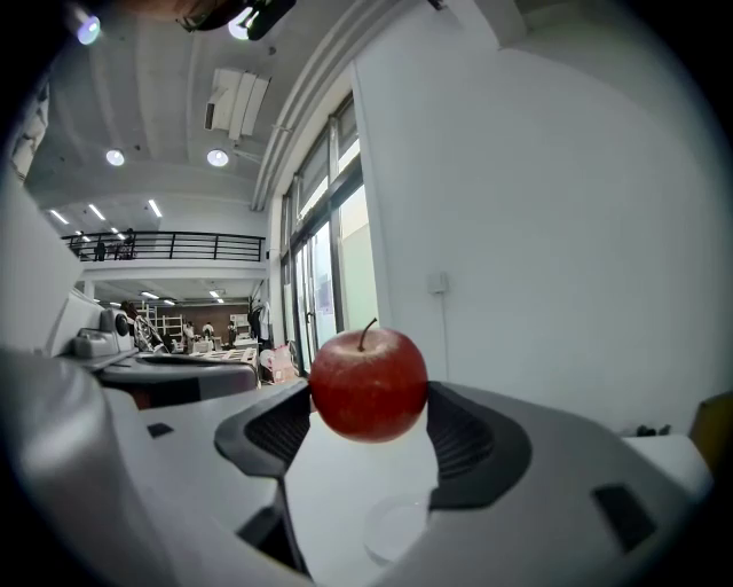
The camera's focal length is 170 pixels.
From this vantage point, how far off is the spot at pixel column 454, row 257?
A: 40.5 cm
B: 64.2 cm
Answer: B
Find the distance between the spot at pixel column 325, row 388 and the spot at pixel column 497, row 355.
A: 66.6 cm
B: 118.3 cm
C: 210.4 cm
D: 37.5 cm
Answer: A
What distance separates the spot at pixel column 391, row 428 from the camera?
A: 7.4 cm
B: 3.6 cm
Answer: A
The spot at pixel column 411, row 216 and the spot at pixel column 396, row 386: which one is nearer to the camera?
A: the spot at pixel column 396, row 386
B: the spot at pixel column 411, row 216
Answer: A
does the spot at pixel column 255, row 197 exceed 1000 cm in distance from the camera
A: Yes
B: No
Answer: B
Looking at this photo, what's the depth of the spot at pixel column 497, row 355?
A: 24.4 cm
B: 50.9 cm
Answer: B
